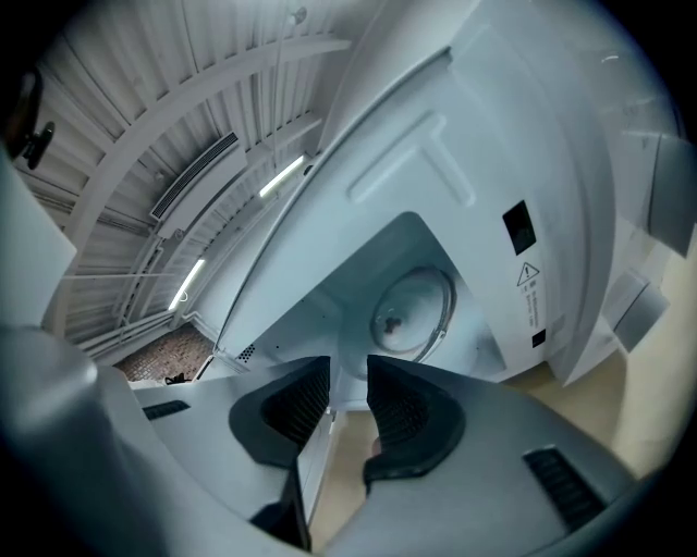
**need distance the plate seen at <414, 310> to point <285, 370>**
24.4 cm

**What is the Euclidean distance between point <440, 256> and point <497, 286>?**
25.0 cm

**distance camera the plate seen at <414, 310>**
27.1 cm

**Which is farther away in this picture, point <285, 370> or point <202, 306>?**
point <202, 306>

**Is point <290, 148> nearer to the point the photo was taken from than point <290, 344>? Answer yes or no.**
no

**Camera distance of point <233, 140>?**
146.7 cm

